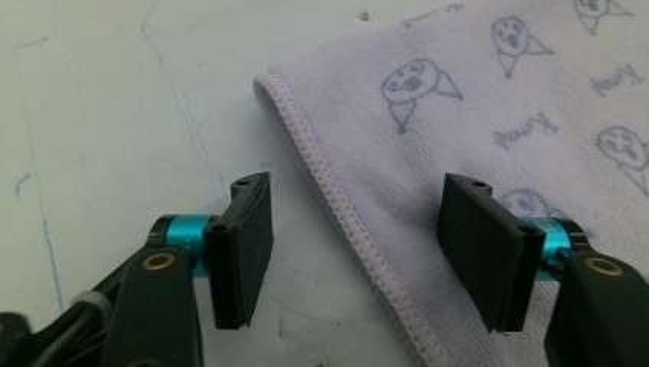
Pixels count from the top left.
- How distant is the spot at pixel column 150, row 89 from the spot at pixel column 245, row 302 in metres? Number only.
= 0.103
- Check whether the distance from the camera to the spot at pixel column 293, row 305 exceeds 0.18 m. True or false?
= False
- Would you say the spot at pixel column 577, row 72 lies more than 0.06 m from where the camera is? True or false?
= True
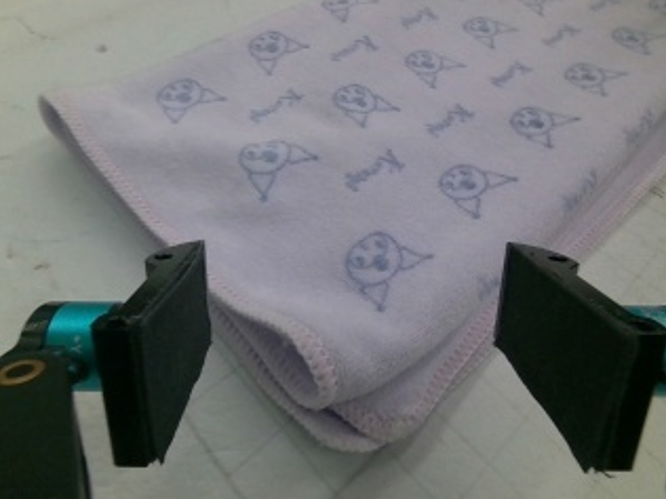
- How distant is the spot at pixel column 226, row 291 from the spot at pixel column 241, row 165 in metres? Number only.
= 0.055
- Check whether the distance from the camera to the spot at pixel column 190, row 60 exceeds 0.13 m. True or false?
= True
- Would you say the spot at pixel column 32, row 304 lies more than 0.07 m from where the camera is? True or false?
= True
